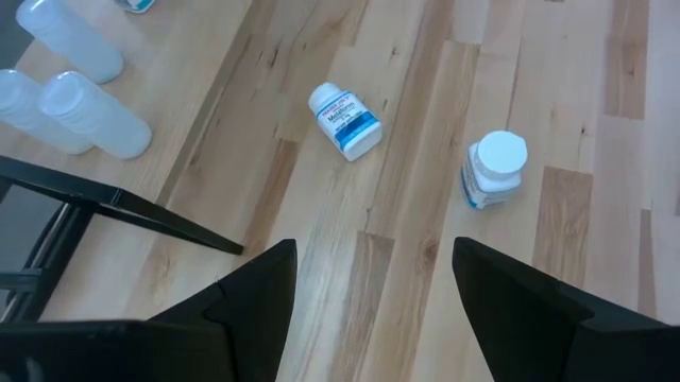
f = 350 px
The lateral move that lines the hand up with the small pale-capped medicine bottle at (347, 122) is 6 mm to the left.
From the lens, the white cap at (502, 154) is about 282 mm away.
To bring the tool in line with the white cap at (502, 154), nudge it right.
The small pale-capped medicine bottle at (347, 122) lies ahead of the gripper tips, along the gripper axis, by 271 mm.
